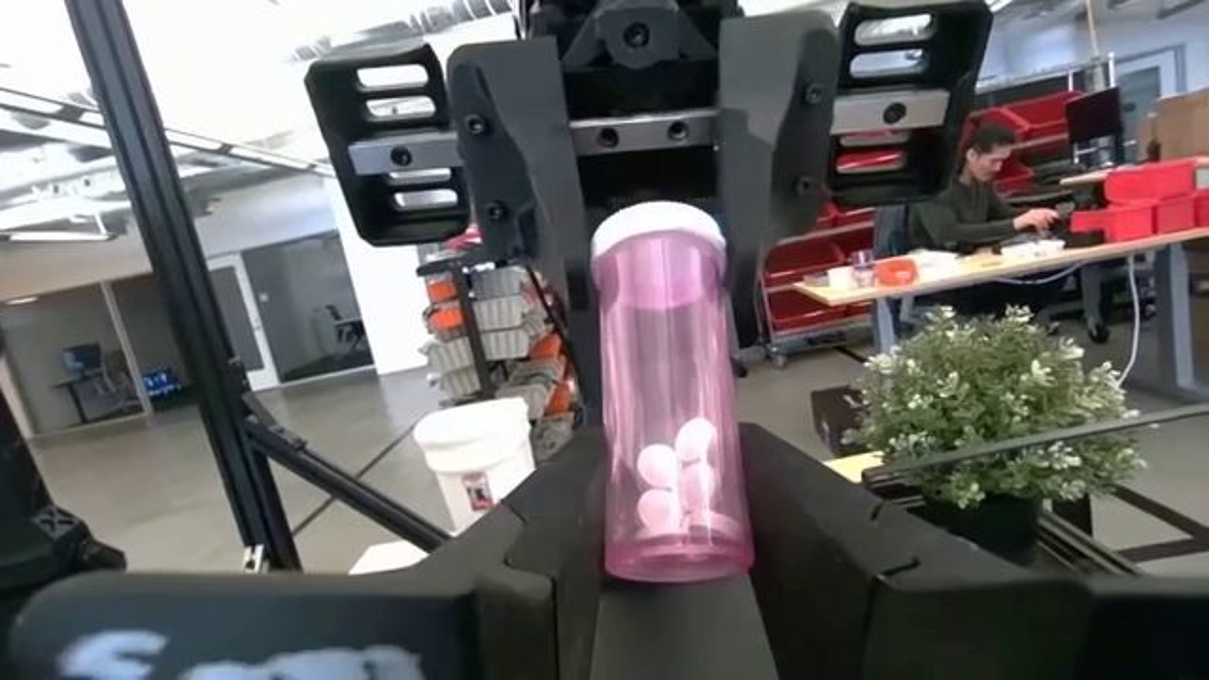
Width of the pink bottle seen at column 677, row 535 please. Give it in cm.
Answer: 2.3 centimeters.
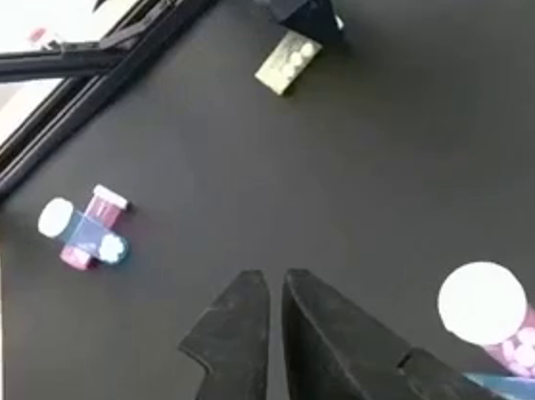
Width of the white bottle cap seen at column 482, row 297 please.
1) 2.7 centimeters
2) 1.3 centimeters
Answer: 1
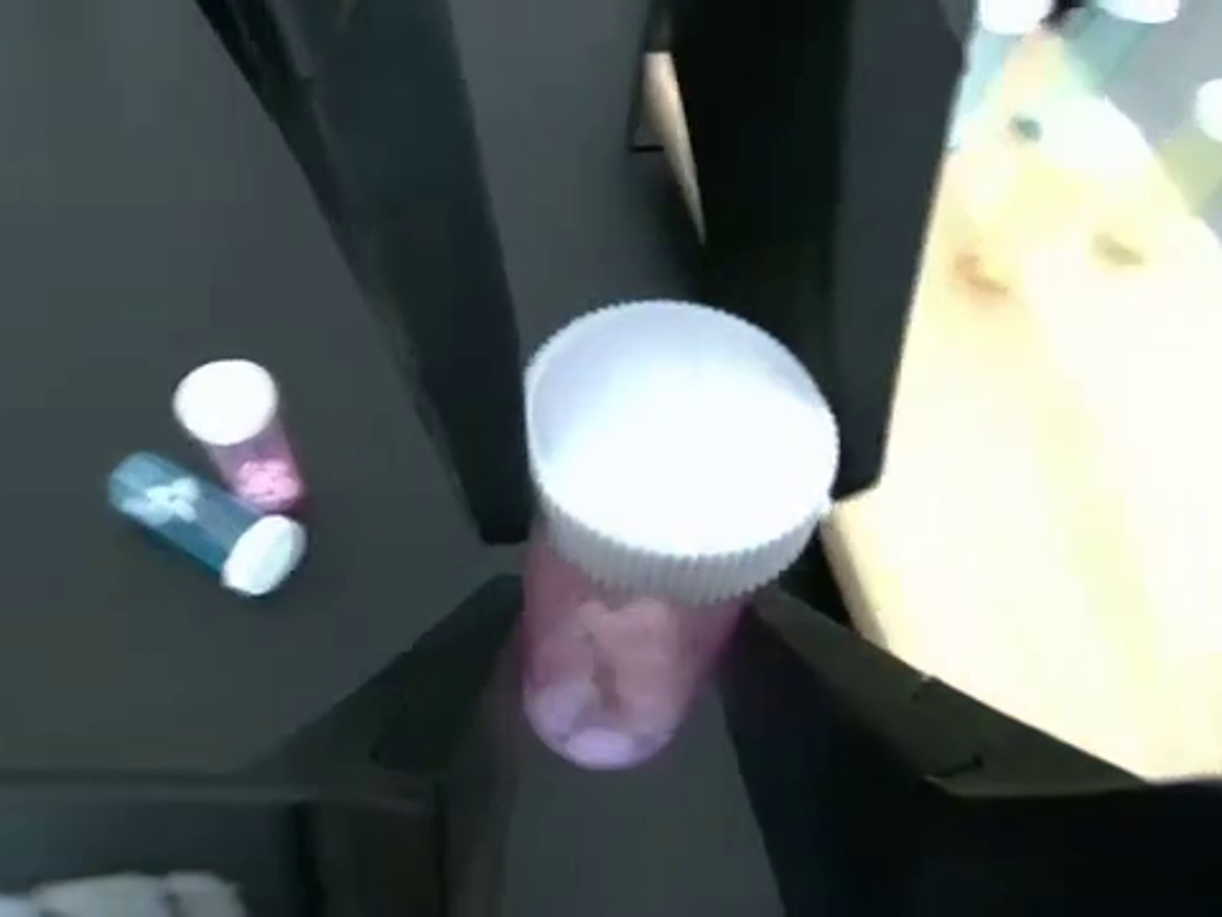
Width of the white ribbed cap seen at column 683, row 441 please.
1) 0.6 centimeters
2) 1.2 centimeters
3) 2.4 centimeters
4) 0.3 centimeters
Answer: 3
